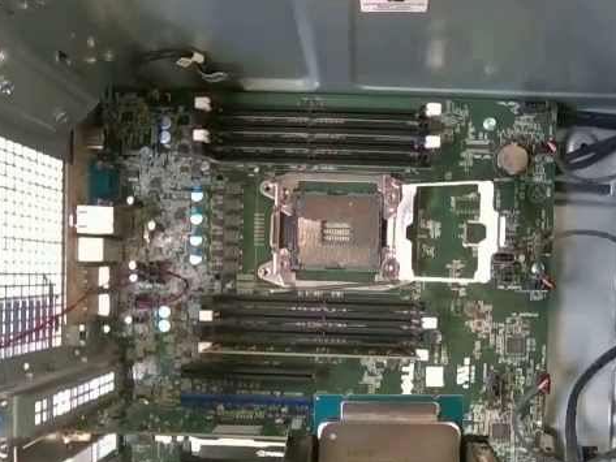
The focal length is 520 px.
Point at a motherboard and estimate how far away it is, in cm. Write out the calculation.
Location: (319, 244)
Edge pixels: (114, 293), (547, 304)
Span in the image = √((547 − 114)² + (304 − 293)²) = 433 px
Physical span ≈ 28.9 cm
Distance from the camera = focal length × physical span / span in the image = 520 × 28.9 / 433 = 34.7 cm
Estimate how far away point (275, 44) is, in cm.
27.8
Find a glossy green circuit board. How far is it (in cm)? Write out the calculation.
Location: (201, 219)
Edge pixels: (122, 290), (547, 301)
Span in the image = √((547 − 122)² + (301 − 290)²) = 425 px
Physical span ≈ 28.4 cm
Distance from the camera = focal length × physical span / span in the image = 520 × 28.4 / 425 = 34.7 cm
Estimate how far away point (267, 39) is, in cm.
27.3
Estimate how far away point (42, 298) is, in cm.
29.0
